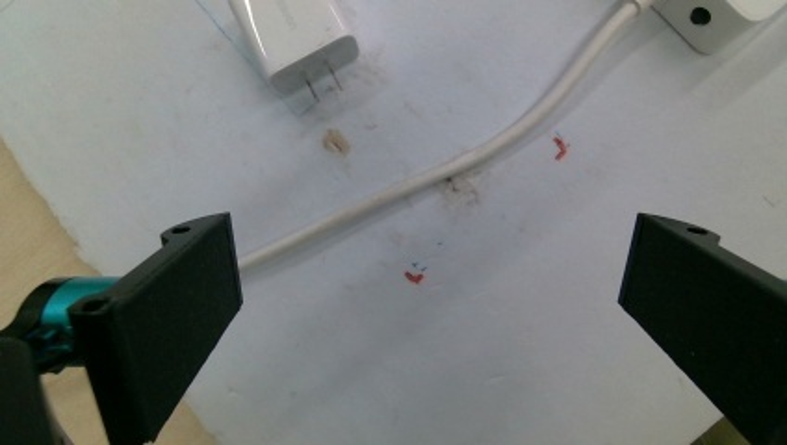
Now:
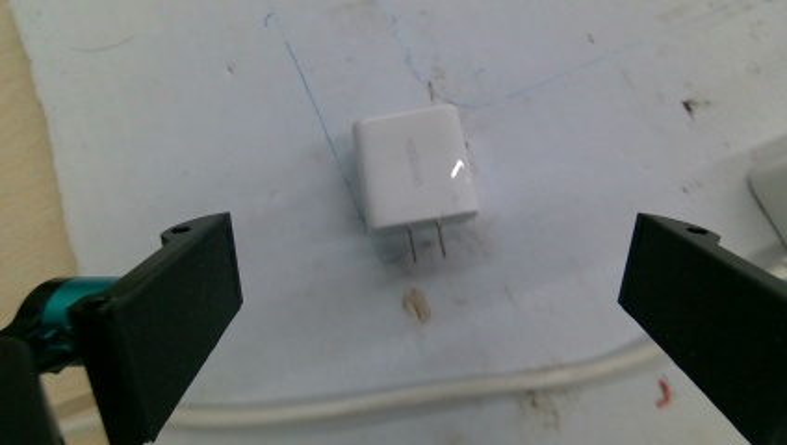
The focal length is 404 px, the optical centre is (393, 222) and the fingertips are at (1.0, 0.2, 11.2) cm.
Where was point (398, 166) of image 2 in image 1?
[274, 19]
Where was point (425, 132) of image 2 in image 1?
out of view
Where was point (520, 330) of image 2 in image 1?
[428, 134]
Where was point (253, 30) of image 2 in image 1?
out of view
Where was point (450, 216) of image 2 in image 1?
[329, 46]
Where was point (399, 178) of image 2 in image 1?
[278, 29]
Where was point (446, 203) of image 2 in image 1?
[322, 35]
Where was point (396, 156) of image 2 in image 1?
[270, 11]
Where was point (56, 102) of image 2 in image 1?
out of view
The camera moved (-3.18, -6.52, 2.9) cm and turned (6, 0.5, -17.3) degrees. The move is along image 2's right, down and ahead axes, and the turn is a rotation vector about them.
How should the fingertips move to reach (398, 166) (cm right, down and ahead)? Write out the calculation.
Match in image 1: (274, 19)
Lens distortion: small
Corrected for the turn = (274, 19) rotated by (-6, -0.5, 17.3) degrees = (333, 44)
Shift in y = 44 − 166 = -122 px
Pixels from centre = 44 − 222 = -178 px
Depth = (focal length × move down − pixels from centre × move ahead) / shift = (404 × (-6.52) − (-178) × 2.9) / (-122) = (-2634.08 − (-516.2)) / (-122) = -2117.88 / (-122) = 17.4 cm
Right of the camera = (x − centre x) × depth / focal length = (398 − 393) × 17.4 / 404 = 0.2 cm
Down from the camera = (y − centre y) × depth / focal length = (166 − 222) × 17.4 / 404 = -2.4 cm
From the fingertips = (right, down, depth) − fingertips = (0.2, -2.4, 17.4) − (1.0, 0.2, 11.2) = (-0.8, -2.6, 6.2) cm
Is that point where the fingertips would close? no
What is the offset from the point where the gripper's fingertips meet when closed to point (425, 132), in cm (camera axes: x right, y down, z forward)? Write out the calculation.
Match in image 1: out of view, so can't triangulate
Depth by eye ≈ 17.2 cm
Right of the camera = (x − centre x) × depth / focal length = (425 − 393) × 17.2 / 404 = 1.4 cm
Down from the camera = (y − centre y) × depth / focal length = (132 − 222) × 17.2 / 404 = -3.8 cm
From the fingertips = (right, down, depth) − fingertips = (1.4, -3.8, 17.2) − (1.0, 0.2, 11.2) = (0.4, -4.0, 6.0) cm
Is that point where the fingertips would close? no
